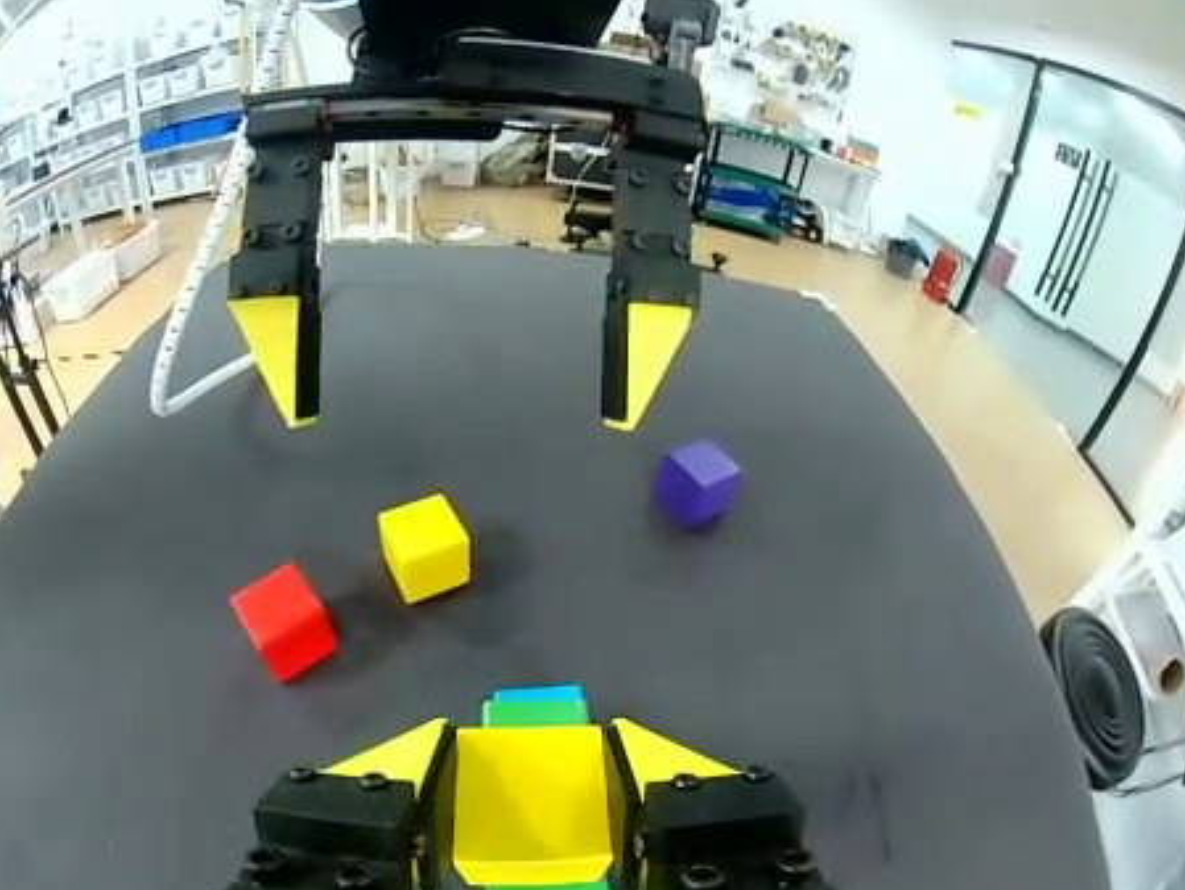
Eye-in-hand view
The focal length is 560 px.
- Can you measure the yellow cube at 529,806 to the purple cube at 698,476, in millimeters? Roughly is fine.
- 204 mm.
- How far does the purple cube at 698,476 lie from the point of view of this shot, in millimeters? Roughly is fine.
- 270 mm.
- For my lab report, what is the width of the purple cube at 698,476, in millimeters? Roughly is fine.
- 45 mm.
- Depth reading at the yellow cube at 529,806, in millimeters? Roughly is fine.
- 98 mm.
